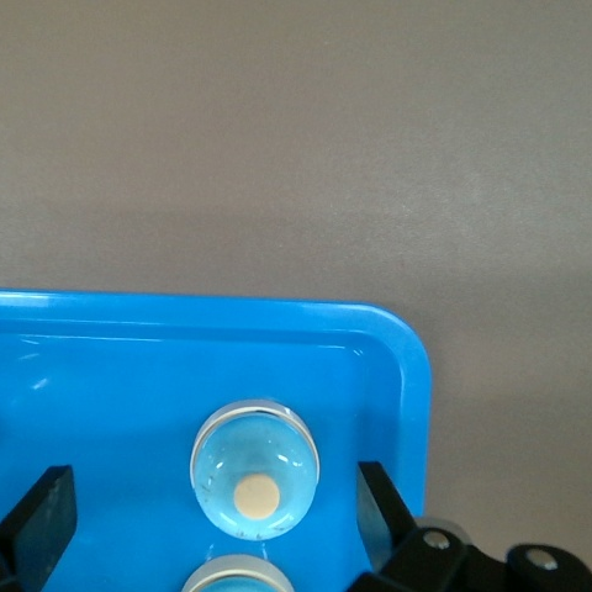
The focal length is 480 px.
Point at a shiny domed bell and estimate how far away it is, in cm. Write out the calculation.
Position in the image: (255, 471)
Edge pixels: (255, 400), (255, 539)
Span in pixels = 539 - 400 = 139 px
Real span: about 6.2 cm
Distance from the camera = focal length * real span / span in pixels = 480 * 6.2 / 139 = 21.4 cm
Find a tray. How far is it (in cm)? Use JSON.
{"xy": [122, 358], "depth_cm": 24.5}
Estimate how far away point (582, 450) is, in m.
0.252
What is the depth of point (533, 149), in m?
0.242
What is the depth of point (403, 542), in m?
0.106
